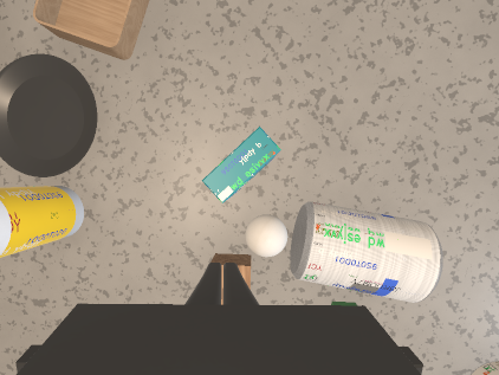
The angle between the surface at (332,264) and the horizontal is 14°.
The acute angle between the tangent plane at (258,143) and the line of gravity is 90°.
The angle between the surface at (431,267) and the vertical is 84°.
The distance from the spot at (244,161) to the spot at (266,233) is 11.0 centimetres.
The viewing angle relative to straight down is 2°.
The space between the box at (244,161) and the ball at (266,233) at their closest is 3.2 centimetres.
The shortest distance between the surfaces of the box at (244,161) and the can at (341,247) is 5.2 centimetres.
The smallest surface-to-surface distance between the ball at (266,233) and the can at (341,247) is 0.7 centimetres.
